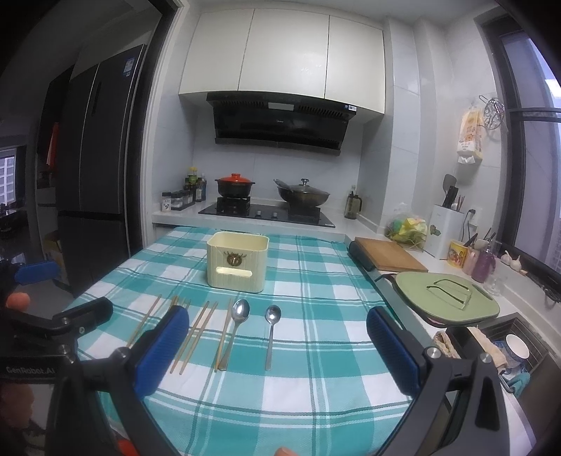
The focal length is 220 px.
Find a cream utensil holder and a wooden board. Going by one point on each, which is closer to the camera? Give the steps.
Cream utensil holder: pixel (236, 257), depth ≈ 53.3 cm
Wooden board: pixel (388, 255), depth ≈ 72.5 cm
Compare the depths: 53.3 < 72.5
Answer: cream utensil holder
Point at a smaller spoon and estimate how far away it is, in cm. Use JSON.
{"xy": [273, 312], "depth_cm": 47.1}
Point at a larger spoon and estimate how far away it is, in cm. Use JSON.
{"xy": [240, 309], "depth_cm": 46.6}
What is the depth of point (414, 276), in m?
0.569
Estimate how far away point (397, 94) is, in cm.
85.5
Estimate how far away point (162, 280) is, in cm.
55.3
